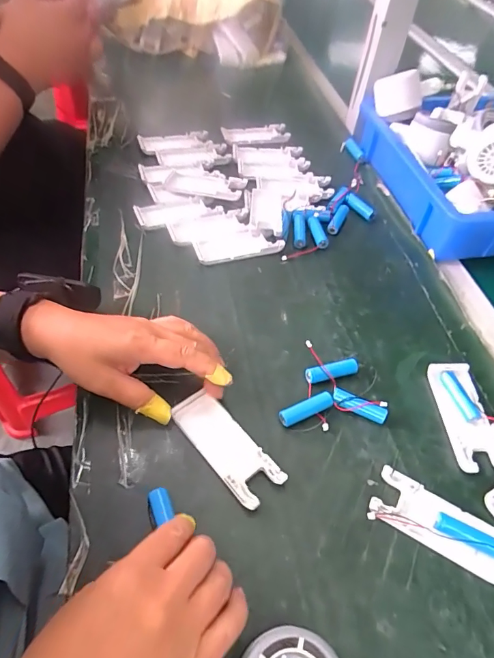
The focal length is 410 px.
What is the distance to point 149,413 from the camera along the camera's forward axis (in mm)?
337

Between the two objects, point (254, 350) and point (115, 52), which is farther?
point (115, 52)

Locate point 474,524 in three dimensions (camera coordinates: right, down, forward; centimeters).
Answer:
(17.4, 15.1, 30.0)

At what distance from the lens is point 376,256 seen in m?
0.496

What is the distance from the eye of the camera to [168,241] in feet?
1.602

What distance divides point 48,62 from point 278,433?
0.542 m

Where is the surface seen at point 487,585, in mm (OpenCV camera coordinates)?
(174, 187, 281)

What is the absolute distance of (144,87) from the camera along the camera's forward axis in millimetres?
855

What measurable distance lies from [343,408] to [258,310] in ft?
0.454

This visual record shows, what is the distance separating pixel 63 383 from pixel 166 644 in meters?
0.909

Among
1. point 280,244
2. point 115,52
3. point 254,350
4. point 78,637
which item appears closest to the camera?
point 78,637

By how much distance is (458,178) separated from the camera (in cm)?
50.0

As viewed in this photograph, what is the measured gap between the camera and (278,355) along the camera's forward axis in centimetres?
39.8

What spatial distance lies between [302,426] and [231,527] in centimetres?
10.1

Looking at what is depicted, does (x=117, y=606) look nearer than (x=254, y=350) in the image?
Yes

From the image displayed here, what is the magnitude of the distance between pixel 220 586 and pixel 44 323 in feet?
0.761

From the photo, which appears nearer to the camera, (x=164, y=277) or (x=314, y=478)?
(x=314, y=478)

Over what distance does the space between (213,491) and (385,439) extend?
15.5 centimetres

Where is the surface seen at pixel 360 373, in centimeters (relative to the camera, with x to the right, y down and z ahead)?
(11.1, 4.5, 39.1)

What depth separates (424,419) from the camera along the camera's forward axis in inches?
14.38

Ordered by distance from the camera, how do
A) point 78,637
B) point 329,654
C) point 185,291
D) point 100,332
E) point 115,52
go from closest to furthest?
1. point 78,637
2. point 329,654
3. point 100,332
4. point 185,291
5. point 115,52

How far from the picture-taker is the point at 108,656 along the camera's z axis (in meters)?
0.190

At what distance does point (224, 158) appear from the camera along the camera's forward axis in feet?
1.968
